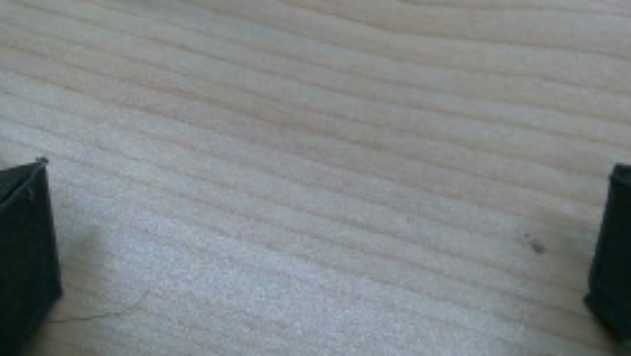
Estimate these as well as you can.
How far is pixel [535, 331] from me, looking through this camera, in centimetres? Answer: About 9.6cm
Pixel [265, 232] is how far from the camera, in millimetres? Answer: About 100mm
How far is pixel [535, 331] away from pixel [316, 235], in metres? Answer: About 0.040m
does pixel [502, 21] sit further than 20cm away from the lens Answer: No
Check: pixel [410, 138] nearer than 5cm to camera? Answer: No
